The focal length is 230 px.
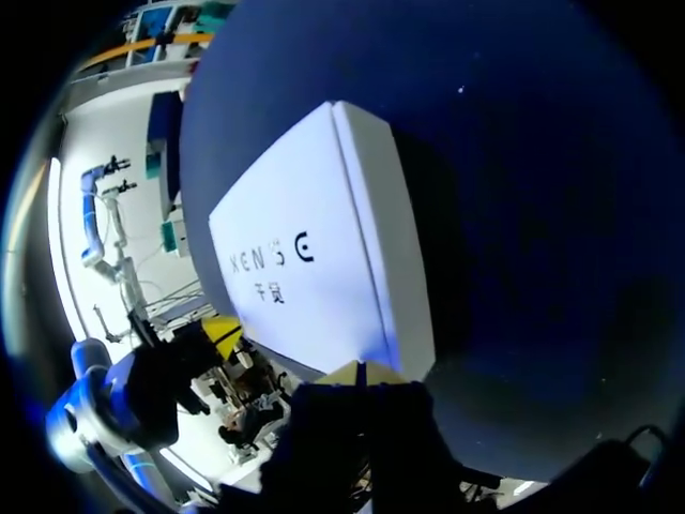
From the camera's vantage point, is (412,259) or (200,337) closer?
(412,259)

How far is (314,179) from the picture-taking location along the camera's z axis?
0.09 metres

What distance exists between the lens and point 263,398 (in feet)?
7.13

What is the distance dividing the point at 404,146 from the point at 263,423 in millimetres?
2904

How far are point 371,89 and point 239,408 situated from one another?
307.7cm

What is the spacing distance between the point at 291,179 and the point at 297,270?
47mm

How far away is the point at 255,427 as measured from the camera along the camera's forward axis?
191.5cm

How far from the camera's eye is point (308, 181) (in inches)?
3.51

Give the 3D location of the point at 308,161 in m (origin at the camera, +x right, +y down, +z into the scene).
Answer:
(-0.021, -0.048, 0.085)

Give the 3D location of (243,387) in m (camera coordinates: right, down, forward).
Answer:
(-1.473, 1.454, 2.360)

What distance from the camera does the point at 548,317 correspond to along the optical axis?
78mm

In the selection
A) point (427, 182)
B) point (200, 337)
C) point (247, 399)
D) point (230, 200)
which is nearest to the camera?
point (427, 182)

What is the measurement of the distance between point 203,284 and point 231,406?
2.98 meters

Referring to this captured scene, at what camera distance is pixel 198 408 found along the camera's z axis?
16.4 cm

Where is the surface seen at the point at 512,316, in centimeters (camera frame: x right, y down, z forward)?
(7.6, 2.1, 9.1)

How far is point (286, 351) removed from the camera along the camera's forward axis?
0.16m

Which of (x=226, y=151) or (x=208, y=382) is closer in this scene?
(x=226, y=151)

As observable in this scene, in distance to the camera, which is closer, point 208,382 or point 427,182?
point 427,182

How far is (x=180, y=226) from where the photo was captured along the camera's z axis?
76.54 inches

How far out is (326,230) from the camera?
0.302 ft

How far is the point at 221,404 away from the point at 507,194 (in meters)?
3.98

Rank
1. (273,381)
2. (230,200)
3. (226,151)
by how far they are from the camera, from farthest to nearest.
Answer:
(273,381) > (226,151) > (230,200)

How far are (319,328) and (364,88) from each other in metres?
0.14
